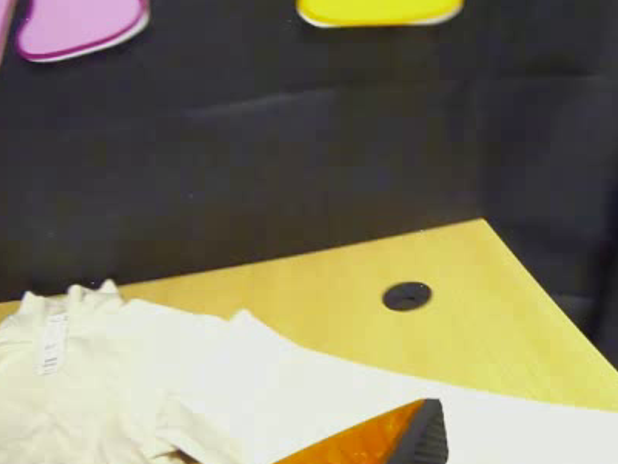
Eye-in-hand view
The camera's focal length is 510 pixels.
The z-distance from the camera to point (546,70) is 17.8 inches.
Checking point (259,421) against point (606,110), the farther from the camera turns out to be point (606,110).
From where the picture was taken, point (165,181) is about 20.8 inches away.
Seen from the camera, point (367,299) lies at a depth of 19.1 inches.
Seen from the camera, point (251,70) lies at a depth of 17.8 inches.
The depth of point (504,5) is 16.2 inches.
